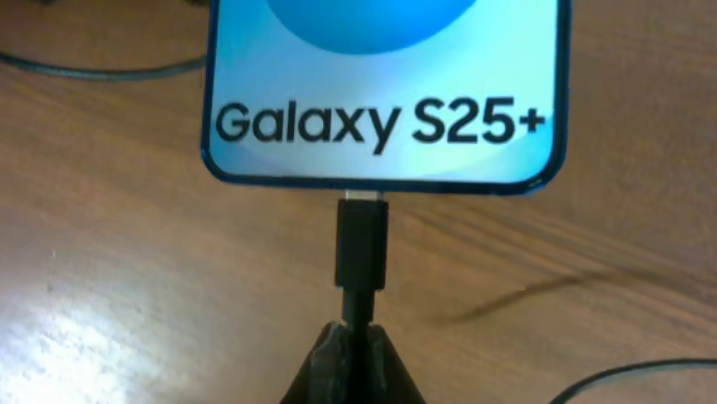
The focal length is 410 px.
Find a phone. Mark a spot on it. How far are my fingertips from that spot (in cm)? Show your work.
Where the fingertips would meet: at (359, 343), depth ≈ 9.5 cm
Phone: at (386, 68), depth ≈ 7.5 cm
Forward = object depth − fingertip depth = 7.5 − 9.5 = -2.0 cm
Right of the fingertips ≈ 0.5 cm
Down from the fingertips ≈ -5.8 cm
Total distance = √(forward² + right² + down²) = √((-2.0)² + 0.5² + (-5.8)²) = 6.2 cm
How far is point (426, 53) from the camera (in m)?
0.074
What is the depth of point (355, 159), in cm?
7.6
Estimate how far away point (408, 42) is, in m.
0.074
